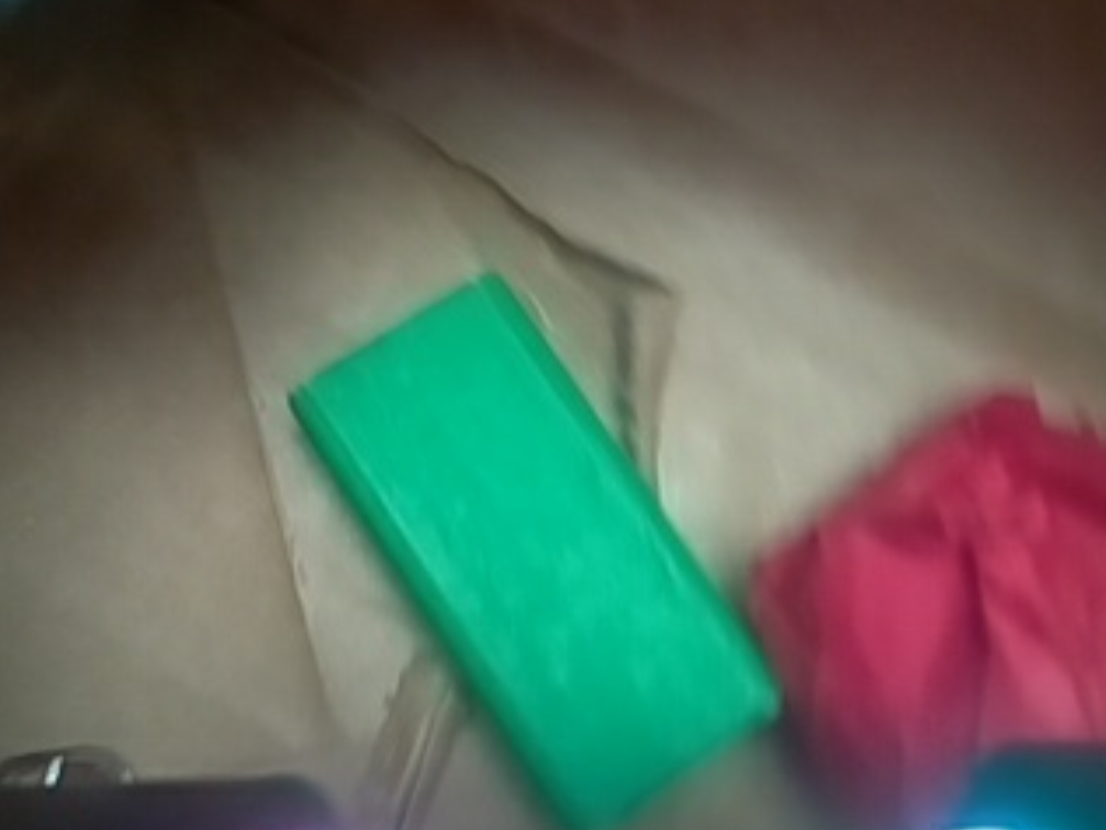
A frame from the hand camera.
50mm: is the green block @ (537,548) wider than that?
No.

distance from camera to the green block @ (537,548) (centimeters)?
Roughly 13.8cm from the viewpoint.

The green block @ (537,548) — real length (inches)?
It's 2.5in long.

